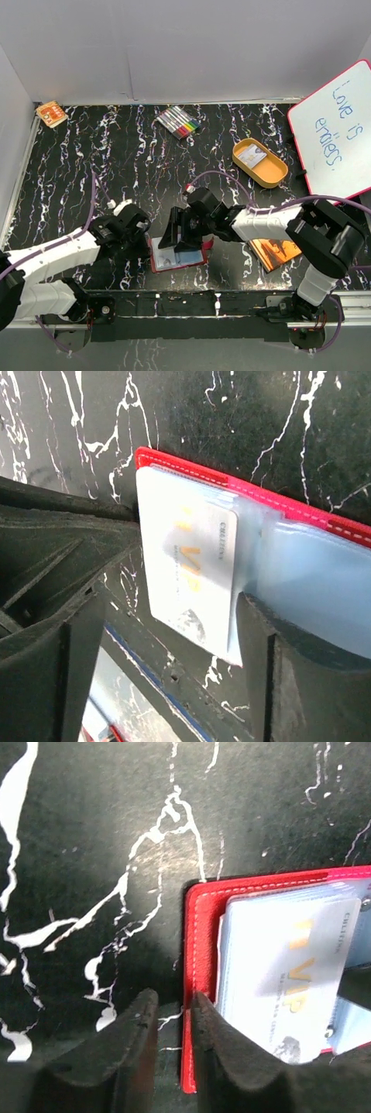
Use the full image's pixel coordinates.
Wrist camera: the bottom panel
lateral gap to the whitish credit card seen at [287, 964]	4.6cm to the right.
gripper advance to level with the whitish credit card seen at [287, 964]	0.9cm.
